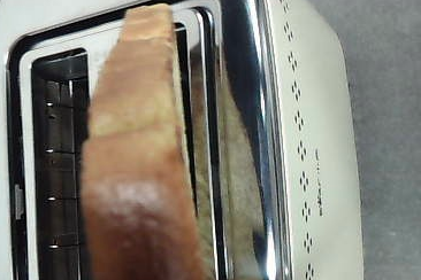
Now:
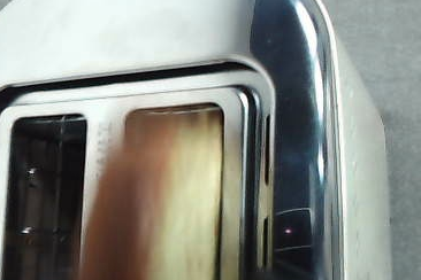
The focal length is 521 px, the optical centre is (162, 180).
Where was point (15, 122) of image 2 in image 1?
[33, 62]
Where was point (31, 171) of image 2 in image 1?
[49, 104]
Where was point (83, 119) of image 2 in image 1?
[84, 54]
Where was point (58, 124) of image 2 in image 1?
[66, 62]
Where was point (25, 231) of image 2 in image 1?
[54, 152]
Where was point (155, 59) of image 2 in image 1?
out of view
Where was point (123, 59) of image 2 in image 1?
out of view
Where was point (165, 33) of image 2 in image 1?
out of view
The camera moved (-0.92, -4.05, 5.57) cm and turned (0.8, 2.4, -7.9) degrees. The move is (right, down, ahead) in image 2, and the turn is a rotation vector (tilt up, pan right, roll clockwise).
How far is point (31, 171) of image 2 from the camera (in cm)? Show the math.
In image 1: (49, 104)
Lens distortion: small
Without the rotation = (49, 104) rotated by (-0.8, -2.4, 7.9) degrees = (37, 94)
Disparity in y = 94 − 171 = -77 px
Pixels from centre = 94 − 180 = -86 px
Depth = (focal length × move down − pixels from centre × move ahead) / disparity = (521 × (-4.05) − (-86) × 5.57) / (-77) = (-2110.05 − (-479.02)) / (-77) = -1631.03 / (-77) = 21.2 cm
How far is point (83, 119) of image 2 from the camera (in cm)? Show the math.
In image 1: (84, 54)
Lens distortion: small
Without the rotation = (84, 54) rotated by (-0.8, -2.4, 7.9) degrees = (80, 50)
Disparity in y = 50 − 119 = -69 px
Pixels from centre = 50 − 180 = -130 px
Depth = (focal length × move down − pixels from centre × move ahead) / disparity = (521 × (-4.05) − (-130) × 5.57) / (-69) = (-2110.05 − (-724.1)) / (-69) = -1385.95 / (-69) = 20.1 cm
